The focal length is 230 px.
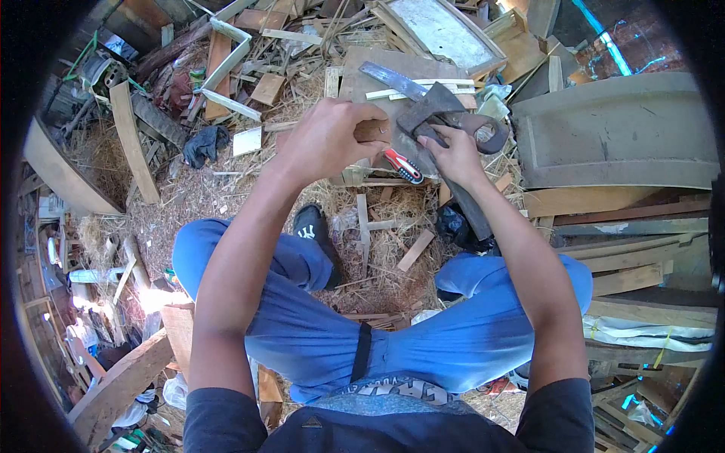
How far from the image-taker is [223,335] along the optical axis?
22.5 centimetres

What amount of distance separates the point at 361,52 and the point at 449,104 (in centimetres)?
23.1

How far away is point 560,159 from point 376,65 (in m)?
0.65

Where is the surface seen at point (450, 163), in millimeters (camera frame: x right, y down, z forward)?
(128, -114, 353)

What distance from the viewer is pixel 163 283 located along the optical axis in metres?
0.71

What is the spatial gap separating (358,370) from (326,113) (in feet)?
1.32

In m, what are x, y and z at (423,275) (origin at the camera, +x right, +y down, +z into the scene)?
(0.171, 0.141, 0.750)

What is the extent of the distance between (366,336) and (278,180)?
1.087 feet

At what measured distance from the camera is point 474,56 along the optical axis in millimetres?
452

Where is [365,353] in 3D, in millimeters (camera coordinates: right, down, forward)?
(-11, 223, 391)

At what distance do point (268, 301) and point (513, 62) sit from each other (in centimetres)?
108.3

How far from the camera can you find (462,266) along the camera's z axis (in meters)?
0.59

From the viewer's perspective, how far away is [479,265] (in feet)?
1.72

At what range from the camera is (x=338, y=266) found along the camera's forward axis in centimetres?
73.0

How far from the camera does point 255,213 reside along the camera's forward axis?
225 millimetres

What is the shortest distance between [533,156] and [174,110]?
1540 millimetres

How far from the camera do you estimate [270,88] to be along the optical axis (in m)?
0.65

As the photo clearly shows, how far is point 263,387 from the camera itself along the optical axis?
0.72 m
